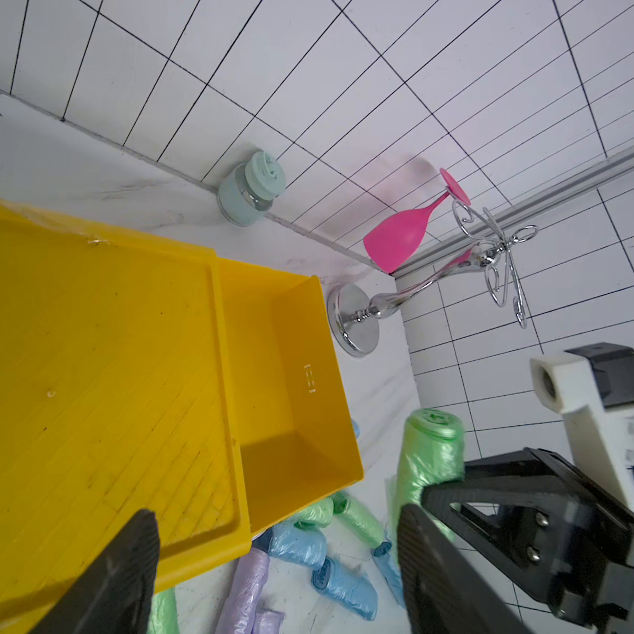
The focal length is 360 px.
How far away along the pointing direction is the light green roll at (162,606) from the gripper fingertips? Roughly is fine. 12 centimetres
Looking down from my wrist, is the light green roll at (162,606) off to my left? yep
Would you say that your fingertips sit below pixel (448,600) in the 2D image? nope
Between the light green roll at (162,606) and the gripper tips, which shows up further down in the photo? the light green roll at (162,606)
